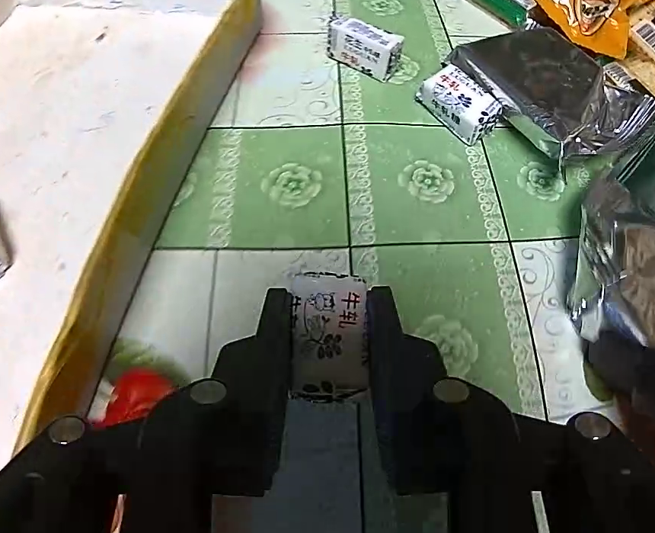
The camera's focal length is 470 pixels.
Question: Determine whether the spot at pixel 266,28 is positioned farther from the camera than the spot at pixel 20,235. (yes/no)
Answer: yes

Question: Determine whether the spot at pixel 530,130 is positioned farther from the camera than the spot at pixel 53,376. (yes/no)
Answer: yes

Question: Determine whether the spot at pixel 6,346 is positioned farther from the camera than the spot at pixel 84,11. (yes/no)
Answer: no

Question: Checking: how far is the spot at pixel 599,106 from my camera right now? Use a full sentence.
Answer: In this image, the depth of the spot at pixel 599,106 is roughly 16.7 centimetres.

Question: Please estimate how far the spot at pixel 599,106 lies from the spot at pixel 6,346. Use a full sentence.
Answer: A string stretched from the spot at pixel 599,106 to the spot at pixel 6,346 would measure 25.0 centimetres.

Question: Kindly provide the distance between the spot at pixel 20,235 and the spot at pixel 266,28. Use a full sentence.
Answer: The direct distance between the spot at pixel 20,235 and the spot at pixel 266,28 works out to 15.9 centimetres.

